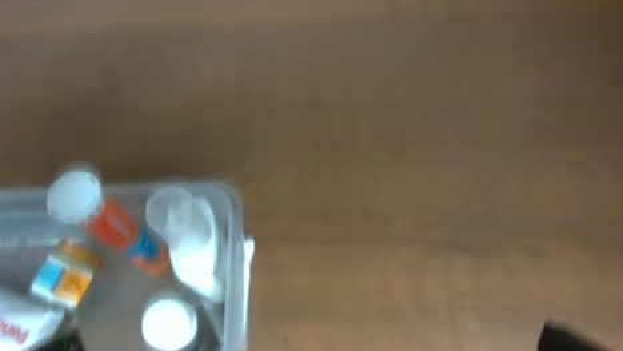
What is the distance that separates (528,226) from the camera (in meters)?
0.388

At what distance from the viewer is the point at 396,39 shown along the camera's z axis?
0.487m

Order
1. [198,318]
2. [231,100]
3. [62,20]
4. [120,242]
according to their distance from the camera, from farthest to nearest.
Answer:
[62,20], [231,100], [120,242], [198,318]

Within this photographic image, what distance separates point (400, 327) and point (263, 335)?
11.4 cm

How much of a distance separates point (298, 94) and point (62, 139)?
0.256 m

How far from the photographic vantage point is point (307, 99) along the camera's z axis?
458mm

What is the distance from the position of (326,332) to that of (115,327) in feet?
0.601

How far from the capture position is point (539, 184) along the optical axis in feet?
1.327

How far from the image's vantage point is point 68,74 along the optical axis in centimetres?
48.9

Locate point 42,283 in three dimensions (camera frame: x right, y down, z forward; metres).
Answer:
(-0.221, 0.088, 0.340)

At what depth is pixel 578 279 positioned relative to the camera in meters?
0.365

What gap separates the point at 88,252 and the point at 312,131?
0.236 meters

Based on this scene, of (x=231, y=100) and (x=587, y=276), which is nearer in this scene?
(x=587, y=276)

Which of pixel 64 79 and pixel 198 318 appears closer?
pixel 198 318

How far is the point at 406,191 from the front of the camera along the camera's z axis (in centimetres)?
40.7

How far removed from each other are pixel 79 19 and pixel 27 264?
0.307 m

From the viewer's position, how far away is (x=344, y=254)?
1.258 feet

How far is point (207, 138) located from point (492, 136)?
0.283 m

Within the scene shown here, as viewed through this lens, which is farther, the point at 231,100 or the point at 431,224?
the point at 231,100

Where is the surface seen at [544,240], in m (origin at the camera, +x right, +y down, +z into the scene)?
(0.203, 0.057, 0.381)

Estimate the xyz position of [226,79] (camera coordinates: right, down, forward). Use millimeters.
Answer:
(-93, -105, 475)

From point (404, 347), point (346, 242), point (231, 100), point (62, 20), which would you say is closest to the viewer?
point (404, 347)

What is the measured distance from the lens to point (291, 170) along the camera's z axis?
42.2 centimetres
